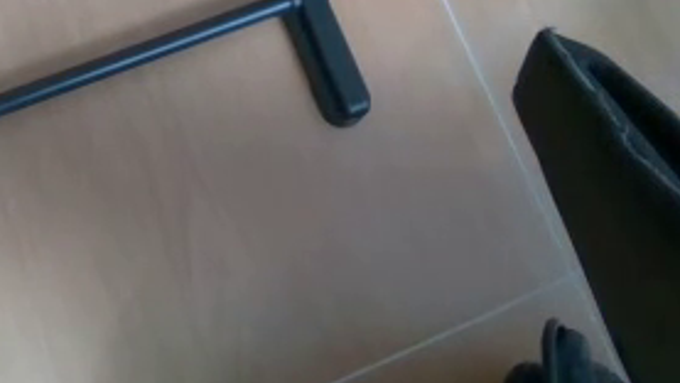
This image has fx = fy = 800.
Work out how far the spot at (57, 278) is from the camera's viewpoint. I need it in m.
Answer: 0.666 metres.
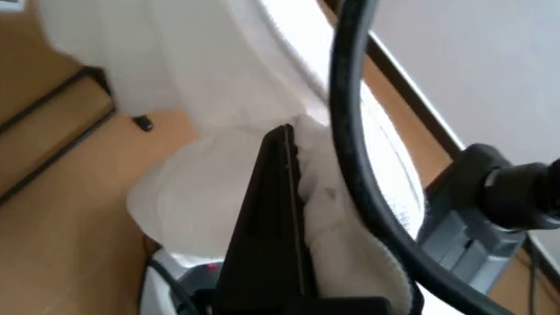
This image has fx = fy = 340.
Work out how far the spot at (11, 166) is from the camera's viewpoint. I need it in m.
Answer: 1.053 metres.
